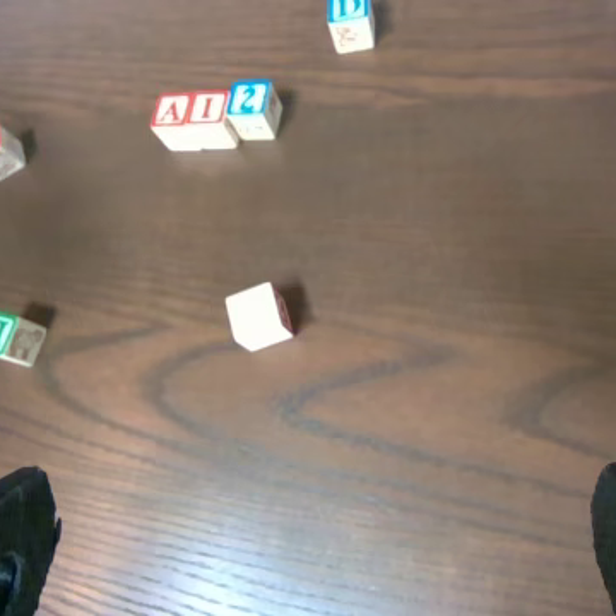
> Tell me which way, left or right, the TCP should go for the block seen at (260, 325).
left
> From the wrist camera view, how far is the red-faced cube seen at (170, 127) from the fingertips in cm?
37.4
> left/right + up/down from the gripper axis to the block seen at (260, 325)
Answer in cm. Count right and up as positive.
-3.4, -8.1
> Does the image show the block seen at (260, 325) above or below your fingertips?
above
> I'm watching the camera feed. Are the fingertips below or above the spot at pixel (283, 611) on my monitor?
above
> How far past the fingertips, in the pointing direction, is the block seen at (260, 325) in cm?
23.2
